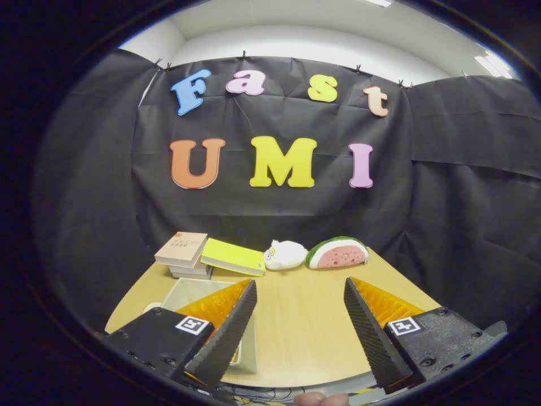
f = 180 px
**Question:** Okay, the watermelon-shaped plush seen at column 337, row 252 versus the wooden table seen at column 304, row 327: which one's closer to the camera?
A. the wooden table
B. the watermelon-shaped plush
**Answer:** A.

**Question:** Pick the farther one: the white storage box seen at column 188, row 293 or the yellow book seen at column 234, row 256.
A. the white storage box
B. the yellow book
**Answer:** B.

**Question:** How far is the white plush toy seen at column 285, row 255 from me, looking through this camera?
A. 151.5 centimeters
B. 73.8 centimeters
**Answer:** B.

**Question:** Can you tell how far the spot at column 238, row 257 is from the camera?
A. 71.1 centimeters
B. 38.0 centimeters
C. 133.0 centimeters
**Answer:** A.

